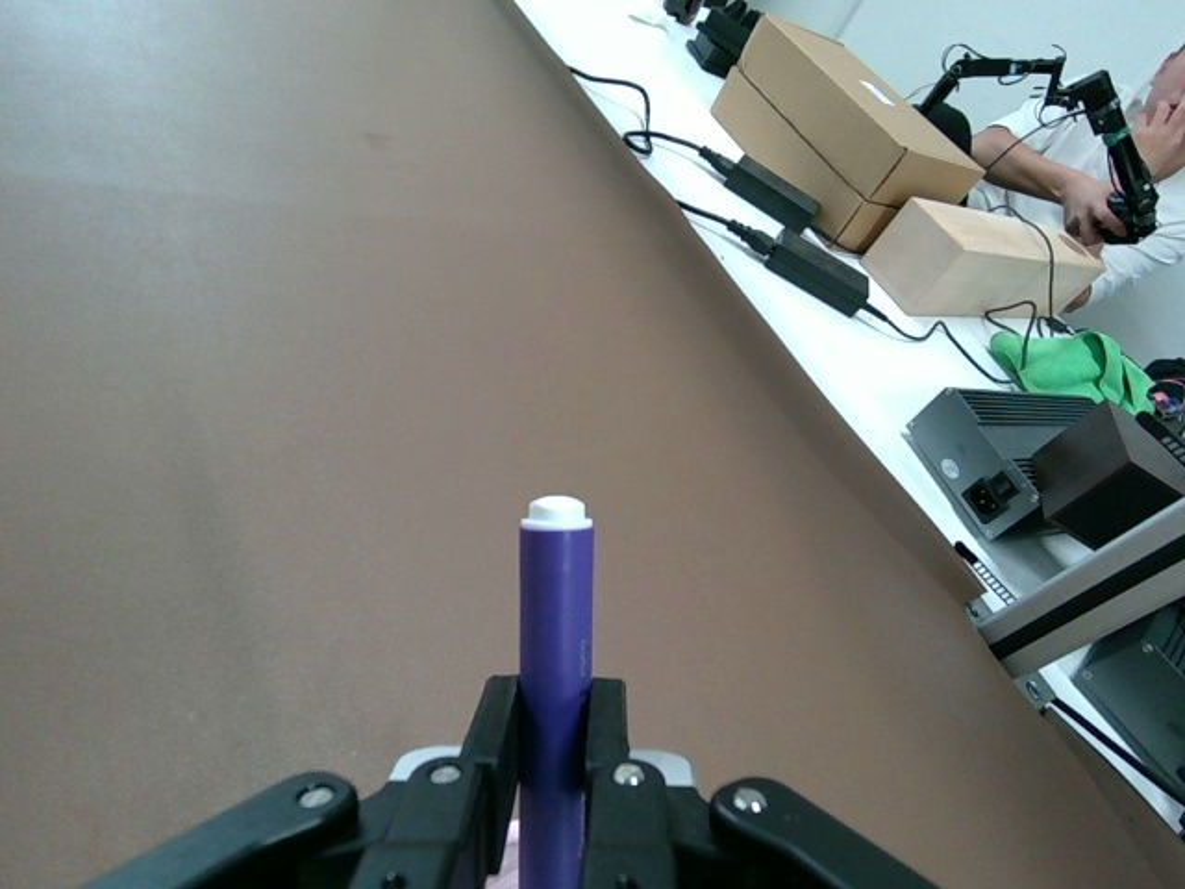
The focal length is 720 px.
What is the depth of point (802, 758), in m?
0.350
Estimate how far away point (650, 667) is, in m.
0.348
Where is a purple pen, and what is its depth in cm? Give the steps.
Position in the image: (558, 528)
Endpoints: (522, 692), (586, 692)
Size in the image = 586 − 522 = 64 px
True size ≈ 1.4 cm
Distance = focal length × true size ÷ size in the image = 720 × 1.4 ÷ 64 = 15.7 cm
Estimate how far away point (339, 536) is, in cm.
32.5
